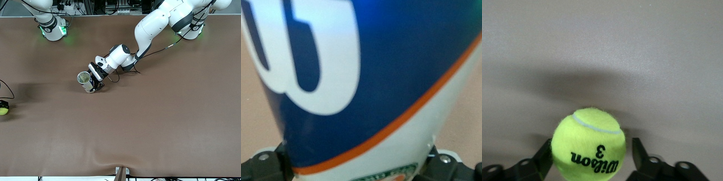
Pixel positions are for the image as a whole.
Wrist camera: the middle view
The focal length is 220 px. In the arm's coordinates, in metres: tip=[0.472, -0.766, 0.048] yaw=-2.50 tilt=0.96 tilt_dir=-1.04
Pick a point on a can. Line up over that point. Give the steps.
Can: pixel (361, 34)
Spot straight below the gripper: (356, 169)
Gap right in the image ≈ -0.010 m (measured parallel to the ground, though from here the point appears right of the landing spot)
Gap up in the image ≈ -0.039 m (measured parallel to the ground, though from here the point appears above the landing spot)
Image right, in the arm's axes = (cos(yaw), sin(yaw)) = (cos(-2.50), sin(-2.50)) = (-0.801, -0.598)
Image up, in the arm's axes = (-sin(yaw), cos(yaw)) = (0.598, -0.801)
Move = gap right × image right + gap up × image up = -0.010 × (-0.801, -0.598) + (-0.039) × (0.598, -0.801) = (-0.015, 0.037) m
Target = tip + move = (0.472, -0.766) + (-0.015, 0.037) = (0.457, -0.729) m
Distance to move = √((-0.015)² + 0.037²) = 0.040 m
Lined up before moving (within 0.02 m)? 0.040 ≥ 0.02, so no
